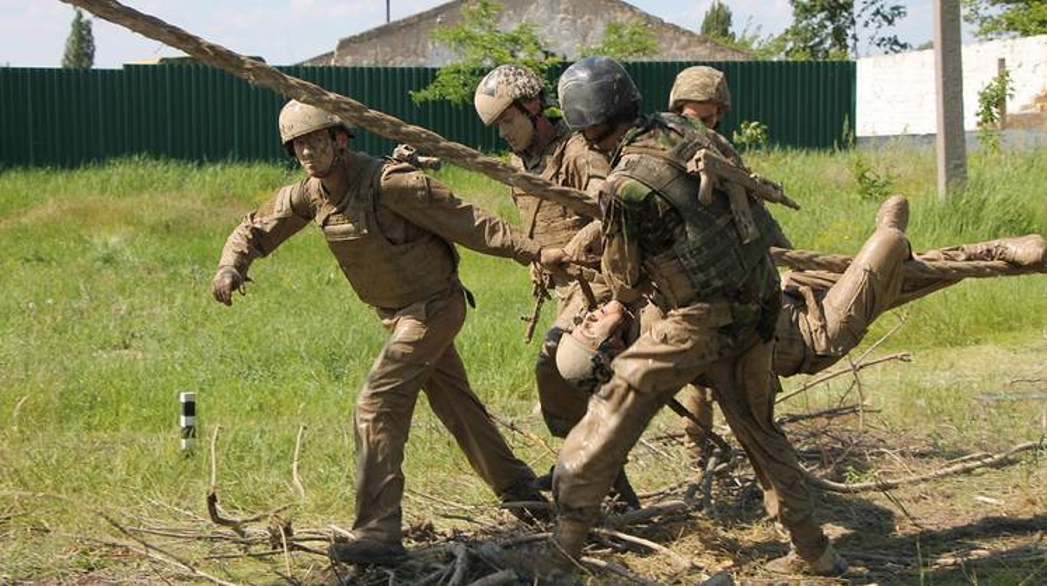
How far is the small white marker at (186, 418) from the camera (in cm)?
753.9
